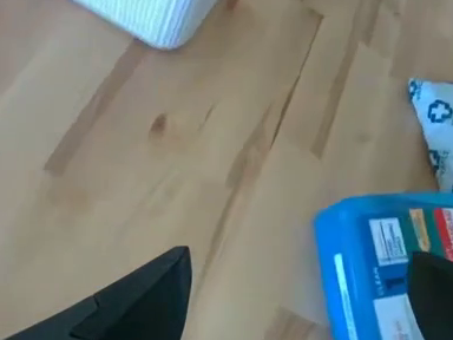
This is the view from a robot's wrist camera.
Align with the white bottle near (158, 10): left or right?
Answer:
left
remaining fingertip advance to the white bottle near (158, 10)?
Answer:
18.3cm
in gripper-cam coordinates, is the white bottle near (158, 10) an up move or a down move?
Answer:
up
